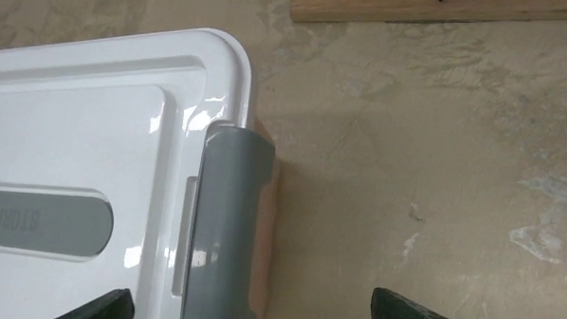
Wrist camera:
how far r the fingers from the lid
A) 65.5cm B) 15.6cm C) 134.1cm D) 32.0cm
Answer:
B) 15.6cm
Operator check: the grey latch at pixel (219, 318) left or right of TCP?
A) right B) left
Answer:
B) left
how far forward along the gripper's axis is the grey latch at pixel (219, 318) relative to the finger tips
Answer in cm.
Answer:
1.2cm
